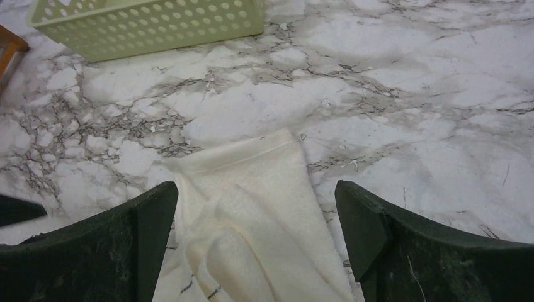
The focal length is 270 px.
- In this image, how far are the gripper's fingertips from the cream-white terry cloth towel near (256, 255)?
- approx. 12.6 cm
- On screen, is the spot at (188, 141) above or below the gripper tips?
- above
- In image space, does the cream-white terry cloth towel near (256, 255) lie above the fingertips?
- no
